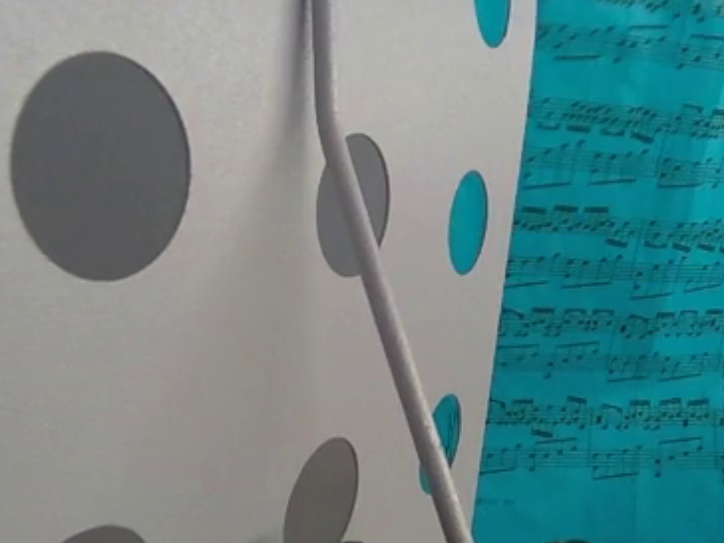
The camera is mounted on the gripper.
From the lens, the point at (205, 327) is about 9 centimeters away.
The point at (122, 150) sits 7 centimeters from the camera.
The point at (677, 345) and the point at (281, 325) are 24 centimeters apart.
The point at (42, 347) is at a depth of 7 centimeters.
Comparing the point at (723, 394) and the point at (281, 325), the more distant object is the point at (723, 394).
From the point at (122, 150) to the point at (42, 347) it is 2 centimeters.
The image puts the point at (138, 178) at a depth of 7 centimeters.
